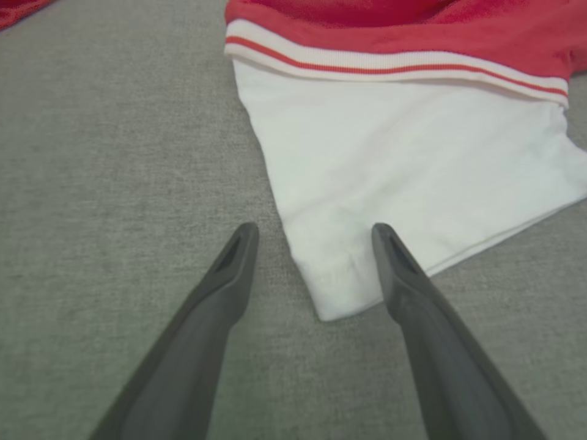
**Question:** Pixel (443, 350) is how far from the camera?
a: 11.9cm
b: 6.0cm
**Answer:** b

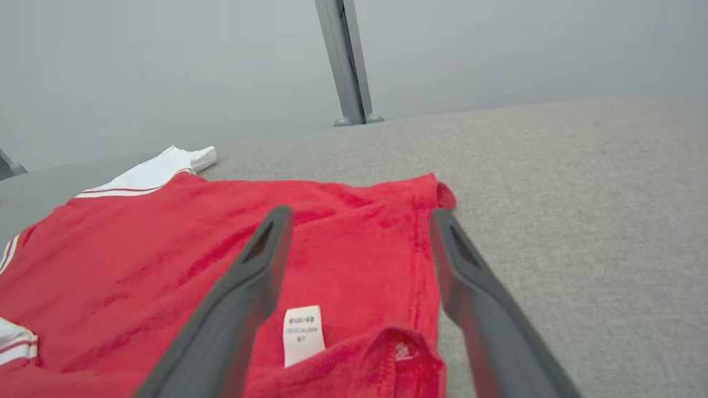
**Question:** Pixel (354, 156) is how far from the camera?
a: 61.5cm
b: 36.3cm
**Answer:** b

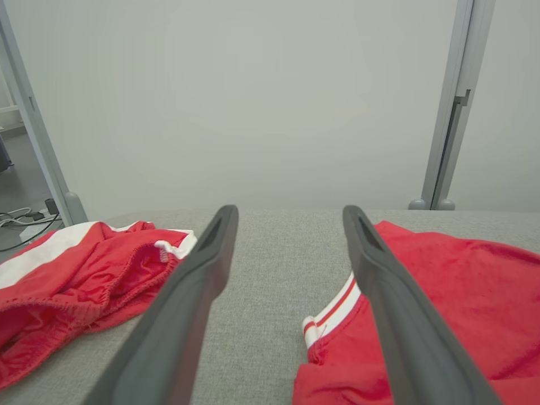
**Question:** Pixel (427, 120) is how far from the camera?
a: 94.3cm
b: 57.1cm
**Answer:** b

